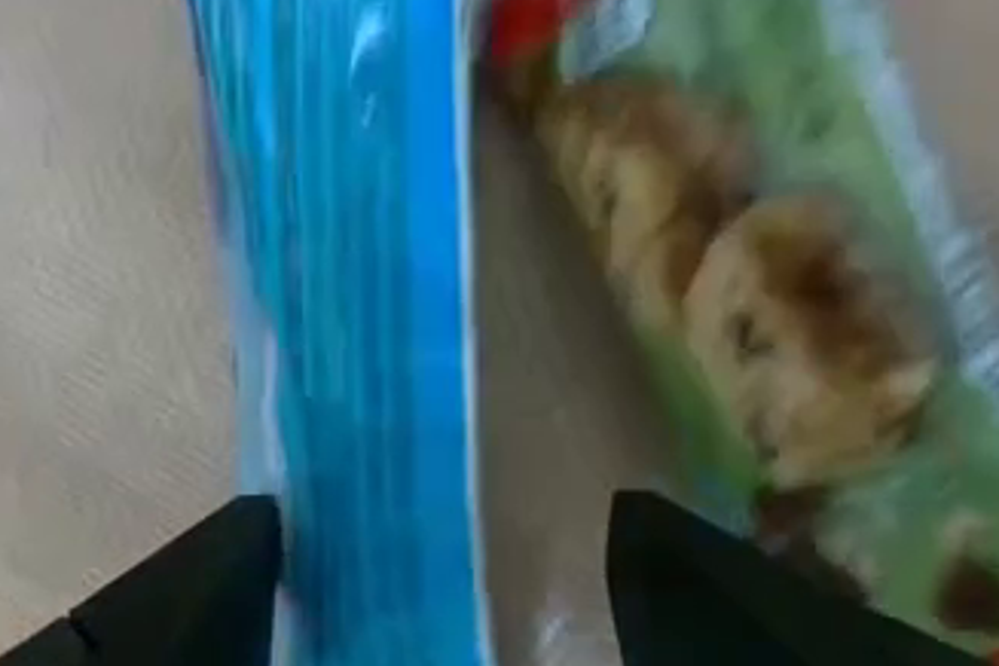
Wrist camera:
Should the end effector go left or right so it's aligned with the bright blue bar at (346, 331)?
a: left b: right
a
